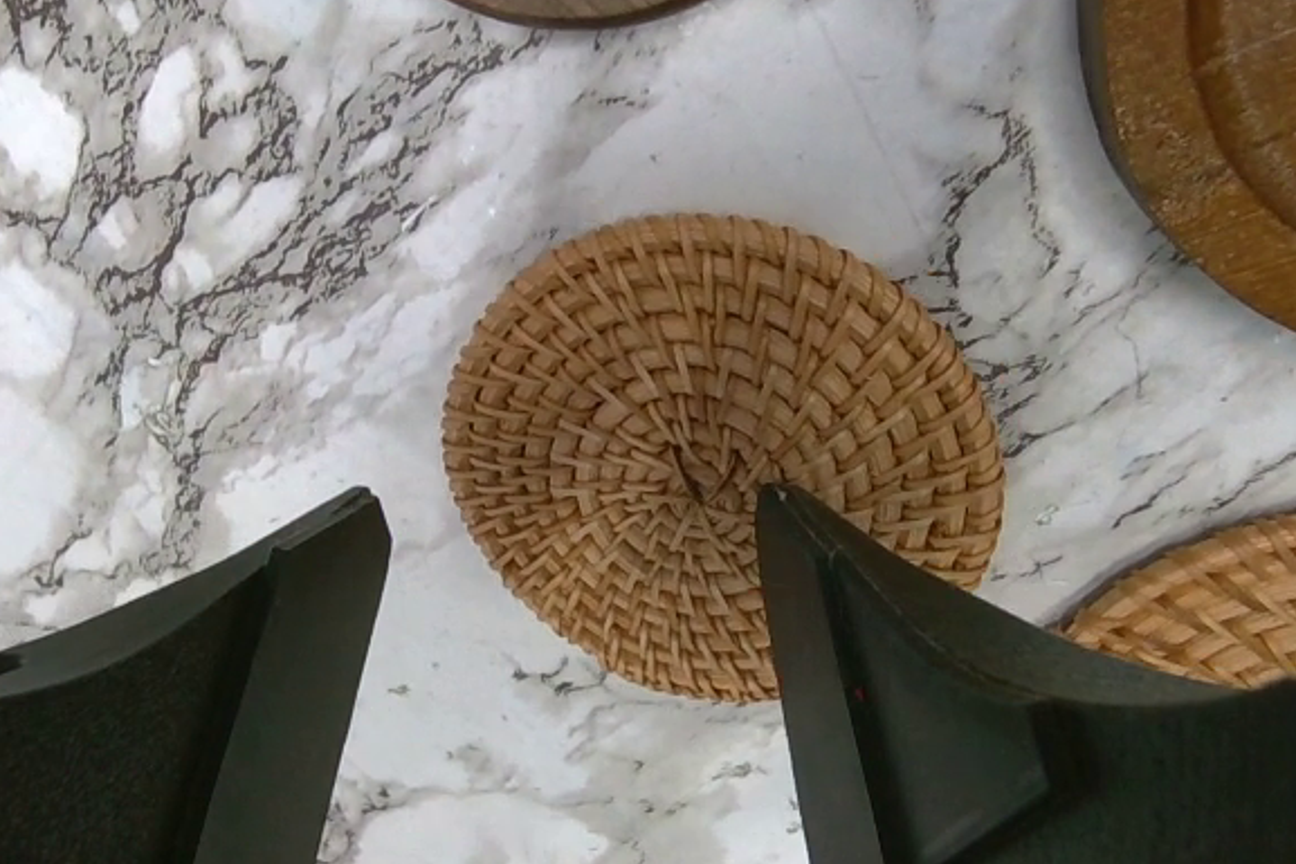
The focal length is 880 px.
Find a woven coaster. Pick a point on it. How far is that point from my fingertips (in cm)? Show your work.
Where the fingertips would meet: pixel (569, 505), depth ≈ 14.9 cm
Woven coaster: pixel (681, 362), depth ≈ 14.0 cm
Forward = object depth − fingertip depth = 14.0 − 14.9 = -0.9 cm
Right of the fingertips ≈ 1.8 cm
Down from the fingertips ≈ -2.4 cm
Distance = √(forward² + right² + down²) = √((-0.9)² + 1.8² + (-2.4)²) = 3.1 cm
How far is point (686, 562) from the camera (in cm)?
15.7
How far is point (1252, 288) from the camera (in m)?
0.114
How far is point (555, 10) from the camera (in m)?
0.122
